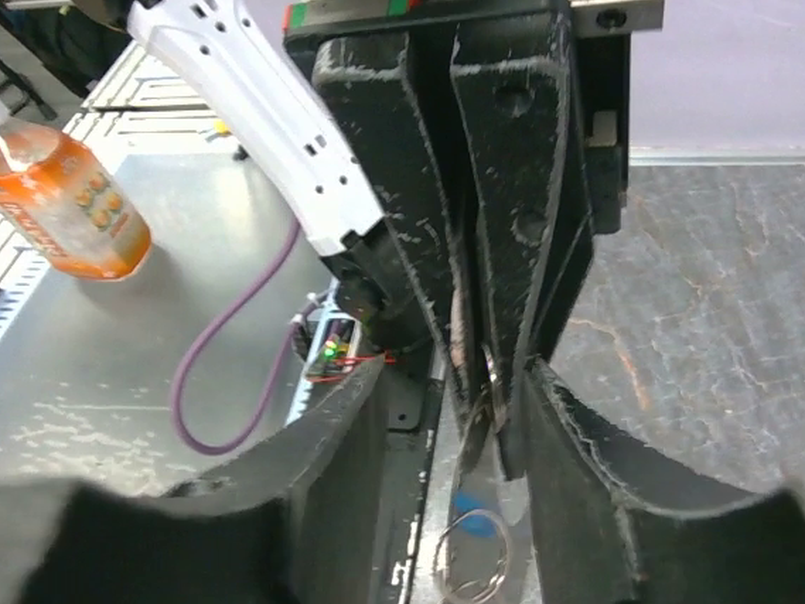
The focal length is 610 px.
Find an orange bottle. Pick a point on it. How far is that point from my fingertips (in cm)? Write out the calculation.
Where the fingertips would meet: at (453, 371), depth ≈ 15.0 cm
Orange bottle: at (44, 180), depth ≈ 53.3 cm
Ahead = object depth - fingertip depth = 53.3 - 15.0 = 38.3 cm
Right of the fingertips ≈ -36.3 cm
Down from the fingertips ≈ -12.4 cm
Total distance = √(ahead² + right² + down²) = √(38.3² + (-36.3)² + (-12.4)²) = 54.2 cm
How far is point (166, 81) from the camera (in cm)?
87.3
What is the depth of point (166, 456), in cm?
51.5
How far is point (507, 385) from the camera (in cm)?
16.3
